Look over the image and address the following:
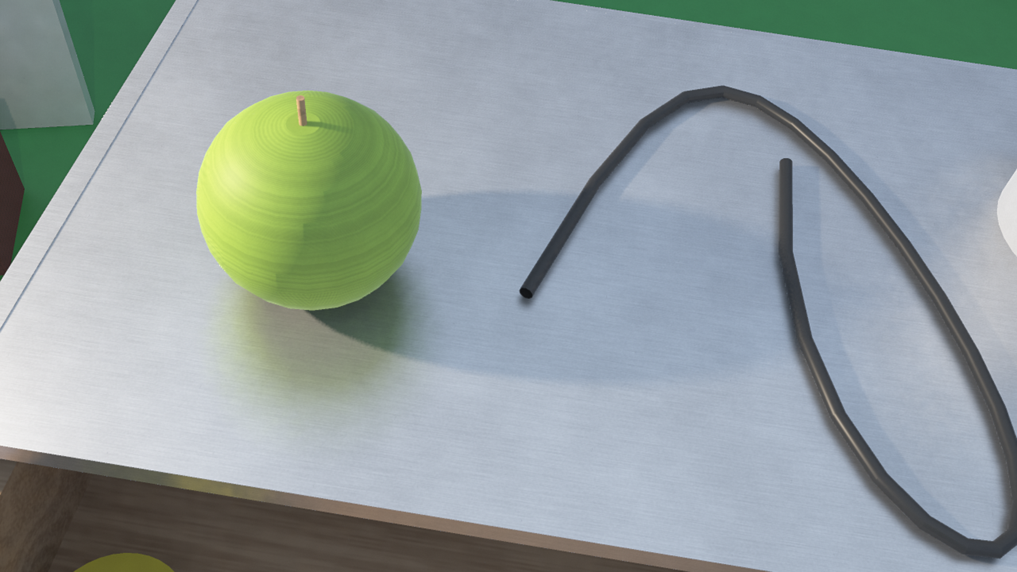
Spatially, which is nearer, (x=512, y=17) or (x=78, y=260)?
(x=78, y=260)

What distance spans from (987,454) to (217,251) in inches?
10.43

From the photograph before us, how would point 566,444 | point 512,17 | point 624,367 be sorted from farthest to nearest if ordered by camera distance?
point 512,17
point 624,367
point 566,444

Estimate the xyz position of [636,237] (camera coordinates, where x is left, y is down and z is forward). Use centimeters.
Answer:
(-5.0, -1.9, 38.0)

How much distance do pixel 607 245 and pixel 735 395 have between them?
3.06 inches

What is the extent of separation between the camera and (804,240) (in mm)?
387

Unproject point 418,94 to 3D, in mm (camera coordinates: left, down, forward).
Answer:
(39, -83, 425)

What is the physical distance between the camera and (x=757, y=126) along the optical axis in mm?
429

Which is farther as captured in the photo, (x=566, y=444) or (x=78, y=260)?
(x=78, y=260)

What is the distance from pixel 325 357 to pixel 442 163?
0.346 ft

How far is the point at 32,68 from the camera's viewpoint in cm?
198.2

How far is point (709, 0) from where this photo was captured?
8.565 feet

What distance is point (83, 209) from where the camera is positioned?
1.204ft

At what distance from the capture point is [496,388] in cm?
33.0

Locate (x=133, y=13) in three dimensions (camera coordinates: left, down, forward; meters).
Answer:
(0.917, -0.665, 2.378)

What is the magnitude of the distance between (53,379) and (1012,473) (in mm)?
316

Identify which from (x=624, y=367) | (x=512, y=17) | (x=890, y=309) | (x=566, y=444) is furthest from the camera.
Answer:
(x=512, y=17)

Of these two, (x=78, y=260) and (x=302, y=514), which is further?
(x=302, y=514)

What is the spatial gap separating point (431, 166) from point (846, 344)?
0.574ft

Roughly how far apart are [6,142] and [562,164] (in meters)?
2.001

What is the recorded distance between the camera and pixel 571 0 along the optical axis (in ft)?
8.400

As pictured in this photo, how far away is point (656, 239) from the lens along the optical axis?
381 mm

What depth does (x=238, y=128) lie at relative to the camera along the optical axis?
0.309m
